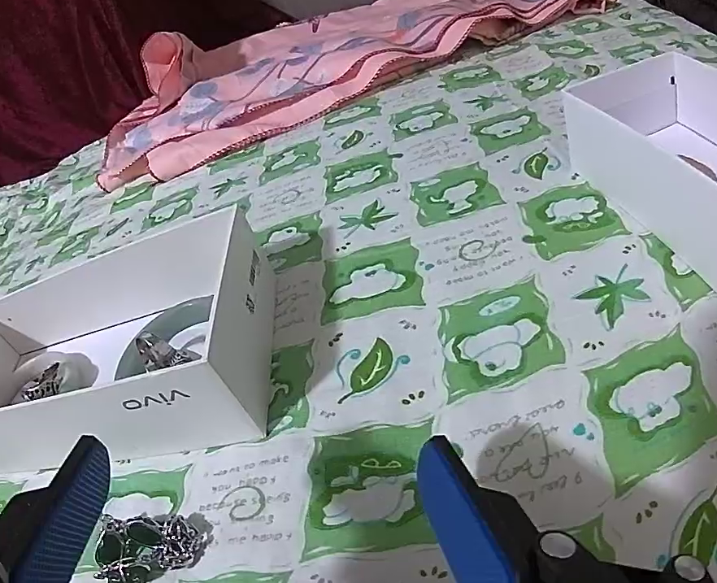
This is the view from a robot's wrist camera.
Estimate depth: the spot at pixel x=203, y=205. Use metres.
About 0.328 m.

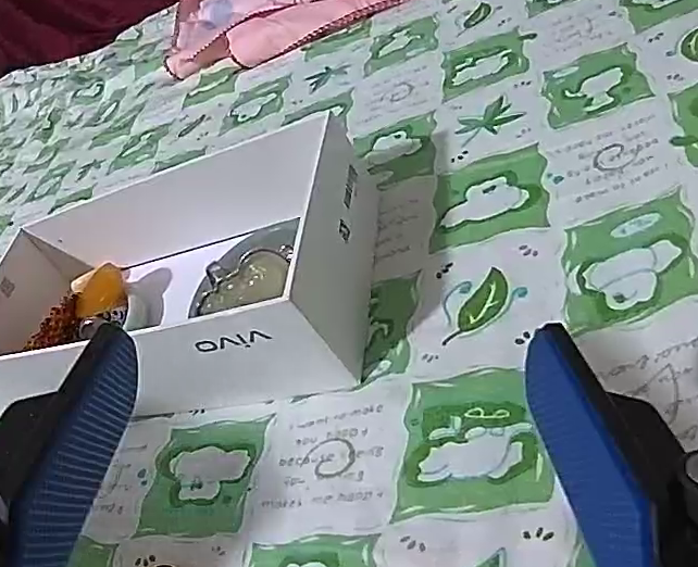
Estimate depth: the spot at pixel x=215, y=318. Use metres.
About 0.197 m.

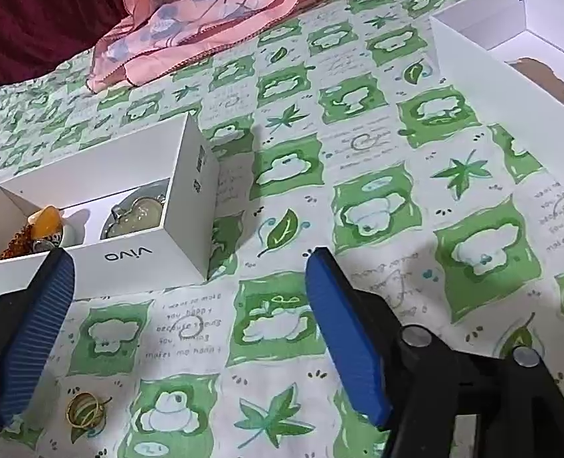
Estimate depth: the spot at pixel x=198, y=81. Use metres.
About 0.356 m.

